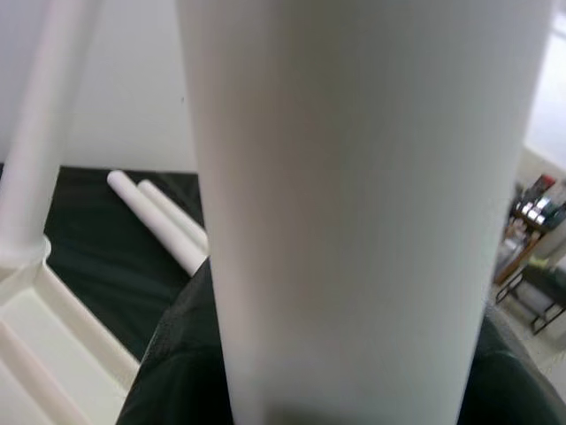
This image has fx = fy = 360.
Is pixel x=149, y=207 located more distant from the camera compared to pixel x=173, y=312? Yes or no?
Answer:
Yes
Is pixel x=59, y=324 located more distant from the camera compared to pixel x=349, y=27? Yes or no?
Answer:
Yes
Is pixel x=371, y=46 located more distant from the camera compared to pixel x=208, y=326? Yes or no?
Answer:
No
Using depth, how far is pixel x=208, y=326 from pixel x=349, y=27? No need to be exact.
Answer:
That's roughly 5 centimeters.
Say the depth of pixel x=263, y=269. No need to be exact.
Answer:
The depth is 6 centimeters.
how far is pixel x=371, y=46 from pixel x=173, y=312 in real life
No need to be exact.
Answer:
That's roughly 6 centimeters.
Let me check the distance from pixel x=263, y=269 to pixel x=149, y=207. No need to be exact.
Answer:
About 65 centimeters.
